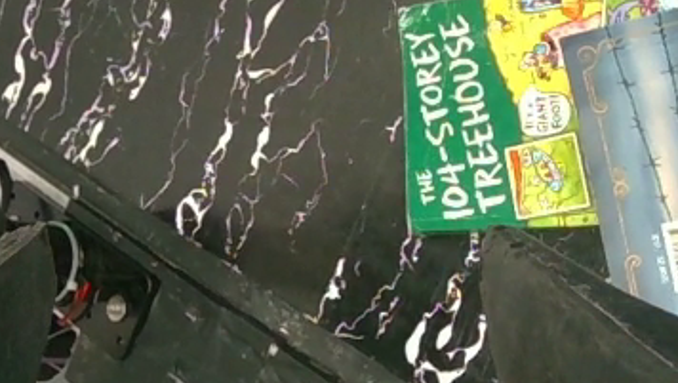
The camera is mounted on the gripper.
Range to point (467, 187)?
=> approximately 0.456 meters
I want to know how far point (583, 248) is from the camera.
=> approximately 0.445 meters
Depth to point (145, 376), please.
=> approximately 0.602 meters
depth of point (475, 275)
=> approximately 0.475 meters
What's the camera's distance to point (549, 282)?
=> approximately 0.116 meters
